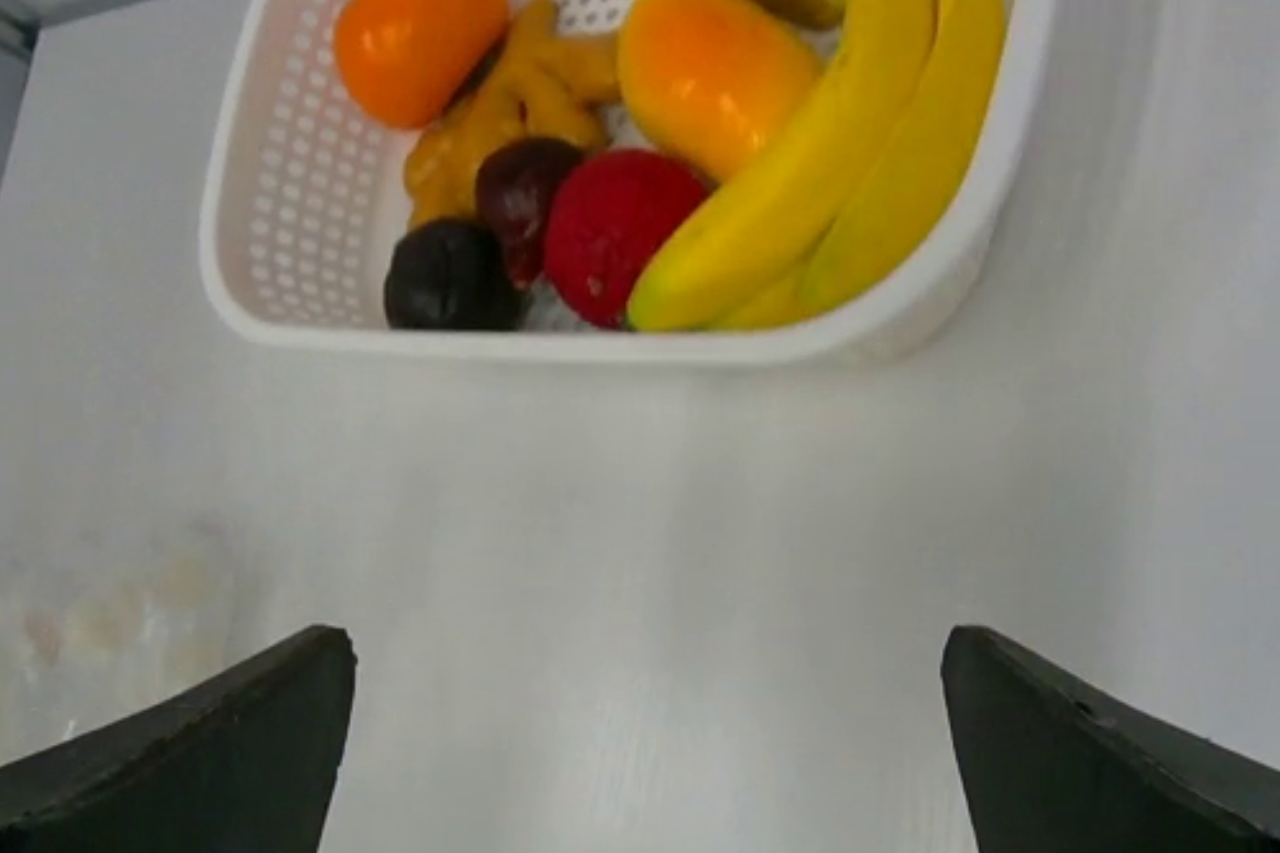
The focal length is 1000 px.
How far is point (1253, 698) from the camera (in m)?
0.29
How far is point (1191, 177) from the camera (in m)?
0.33
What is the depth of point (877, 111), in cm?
31.1
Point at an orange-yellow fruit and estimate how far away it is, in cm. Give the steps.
Pixel: (714, 72)
Edges: (656, 144), (749, 4)
Span in the image = √((749 - 656)² + (144 - 4)²) = 168 px
Actual span ≈ 6.0 cm
Distance from the camera = focal length · actual span / span in the image = 1000 · 6.0 / 168 = 35.7 cm
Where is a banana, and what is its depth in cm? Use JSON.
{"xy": [783, 200], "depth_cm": 32.2}
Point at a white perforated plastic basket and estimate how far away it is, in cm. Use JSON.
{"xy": [305, 210], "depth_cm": 47.2}
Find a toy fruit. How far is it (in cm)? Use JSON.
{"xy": [425, 19], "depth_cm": 43.4}
